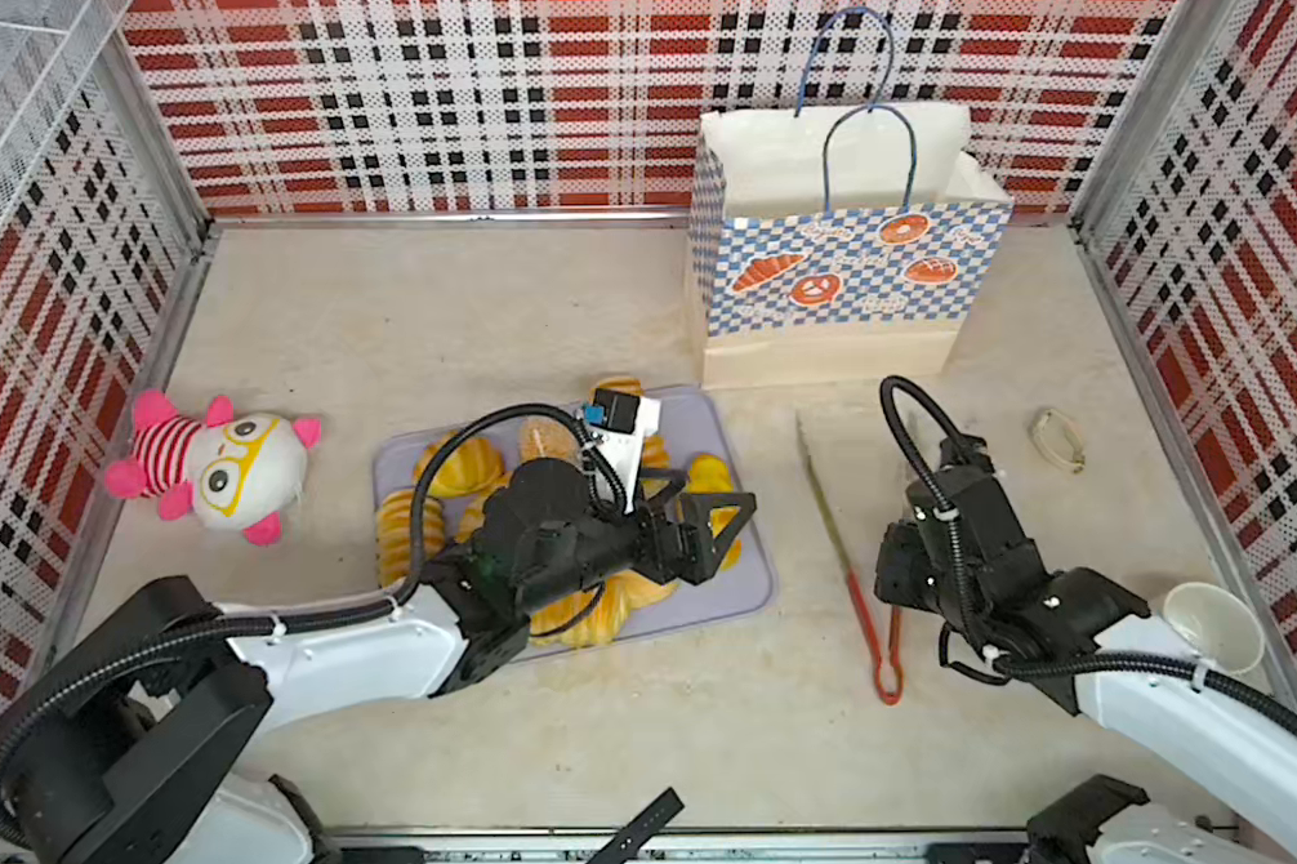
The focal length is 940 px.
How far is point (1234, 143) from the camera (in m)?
0.999
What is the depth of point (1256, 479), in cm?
96.6
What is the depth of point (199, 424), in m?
0.964
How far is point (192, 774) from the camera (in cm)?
43.5
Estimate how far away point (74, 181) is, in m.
1.018
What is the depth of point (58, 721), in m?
0.454
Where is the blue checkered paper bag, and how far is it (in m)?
(841, 231), 0.888 m
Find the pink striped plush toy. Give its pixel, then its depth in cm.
(224, 467), 91.7 cm
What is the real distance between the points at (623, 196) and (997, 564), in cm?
75.6
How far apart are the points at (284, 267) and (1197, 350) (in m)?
1.094
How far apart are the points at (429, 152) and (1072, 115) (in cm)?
80.0
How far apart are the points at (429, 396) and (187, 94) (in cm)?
46.6
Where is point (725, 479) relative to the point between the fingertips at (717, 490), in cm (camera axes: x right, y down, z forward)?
2.9, 2.1, 17.3
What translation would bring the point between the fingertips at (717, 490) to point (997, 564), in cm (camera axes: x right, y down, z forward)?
17.3, 2.1, -15.3
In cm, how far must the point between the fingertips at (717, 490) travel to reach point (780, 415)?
24.3
